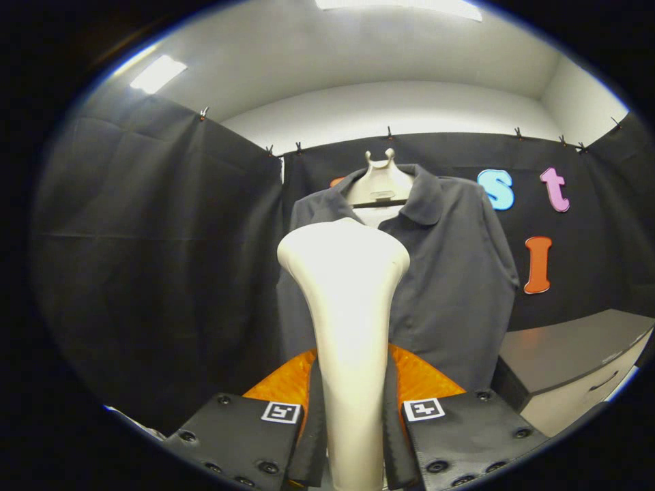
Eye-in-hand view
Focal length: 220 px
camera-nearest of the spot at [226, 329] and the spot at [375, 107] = spot at [226, 329]
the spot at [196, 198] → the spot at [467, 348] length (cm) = 102.3
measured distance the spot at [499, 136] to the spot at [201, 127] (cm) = 164.0
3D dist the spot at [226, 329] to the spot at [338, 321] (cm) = 88.8
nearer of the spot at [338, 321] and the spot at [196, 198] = spot at [338, 321]
